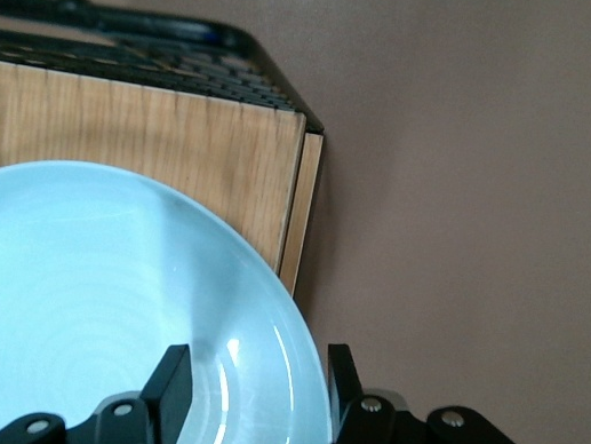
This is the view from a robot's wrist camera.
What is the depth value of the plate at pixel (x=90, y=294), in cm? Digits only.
16.6
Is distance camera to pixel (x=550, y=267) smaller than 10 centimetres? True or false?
false
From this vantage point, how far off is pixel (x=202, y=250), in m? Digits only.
0.156
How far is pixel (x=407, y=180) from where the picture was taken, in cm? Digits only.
30.6
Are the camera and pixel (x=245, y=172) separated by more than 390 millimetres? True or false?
false
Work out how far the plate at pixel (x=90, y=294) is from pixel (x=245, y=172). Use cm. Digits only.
7.4
